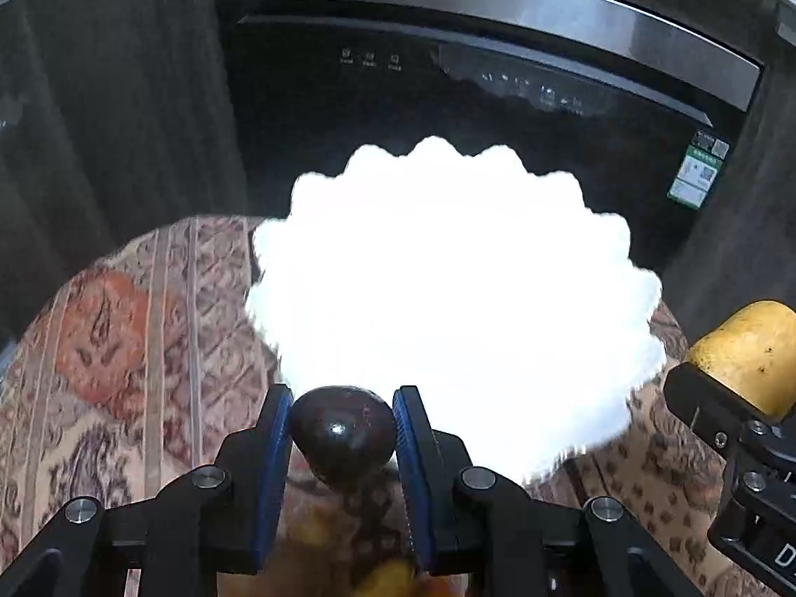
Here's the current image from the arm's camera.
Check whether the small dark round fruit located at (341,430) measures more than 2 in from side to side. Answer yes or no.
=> no
